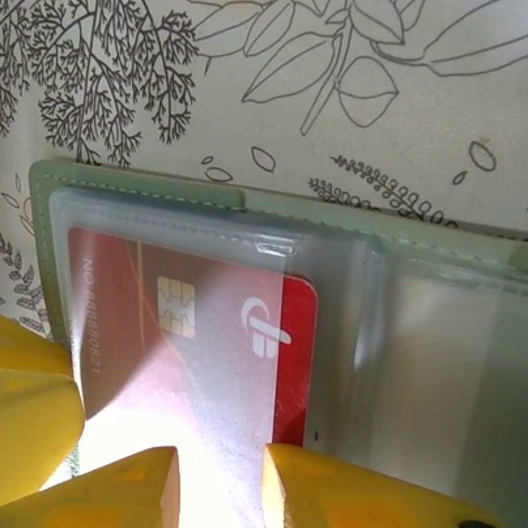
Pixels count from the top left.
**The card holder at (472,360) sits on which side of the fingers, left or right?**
right

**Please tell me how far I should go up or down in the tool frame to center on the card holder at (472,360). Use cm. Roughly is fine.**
up by 3

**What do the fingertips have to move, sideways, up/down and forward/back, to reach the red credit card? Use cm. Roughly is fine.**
left by 1, up by 2, forward by 1

